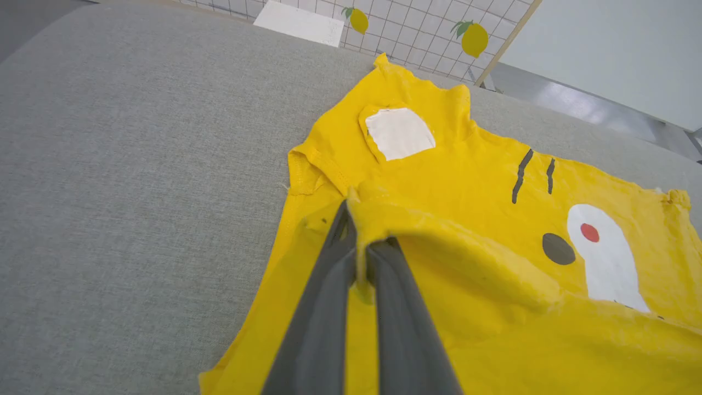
depth check: the lemon-print grid panel at (427, 27) beyond the spot at (255, 279)?
(1) No
(2) Yes
2

Is the spot at (123, 159) more in the foreground than the spot at (633, 227)?
(1) No
(2) Yes
2

Please verify whether the lens is less than 20 inches from the spot at (460, 215).
(1) Yes
(2) No
1

